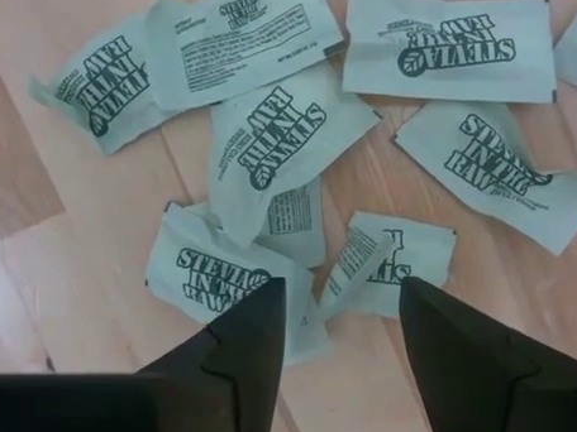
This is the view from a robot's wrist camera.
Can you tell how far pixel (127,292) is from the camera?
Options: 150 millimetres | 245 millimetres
150 millimetres
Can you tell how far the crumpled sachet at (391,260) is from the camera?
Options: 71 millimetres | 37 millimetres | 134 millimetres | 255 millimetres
134 millimetres
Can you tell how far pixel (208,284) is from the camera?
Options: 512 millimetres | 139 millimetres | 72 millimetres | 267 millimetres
139 millimetres
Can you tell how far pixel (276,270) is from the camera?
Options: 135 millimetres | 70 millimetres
135 millimetres
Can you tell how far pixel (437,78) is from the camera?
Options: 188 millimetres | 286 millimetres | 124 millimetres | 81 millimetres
124 millimetres
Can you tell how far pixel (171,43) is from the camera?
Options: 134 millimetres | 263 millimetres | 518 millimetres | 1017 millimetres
134 millimetres
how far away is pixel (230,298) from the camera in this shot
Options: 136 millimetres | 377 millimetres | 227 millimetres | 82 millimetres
136 millimetres
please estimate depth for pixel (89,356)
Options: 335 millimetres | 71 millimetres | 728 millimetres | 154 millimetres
154 millimetres
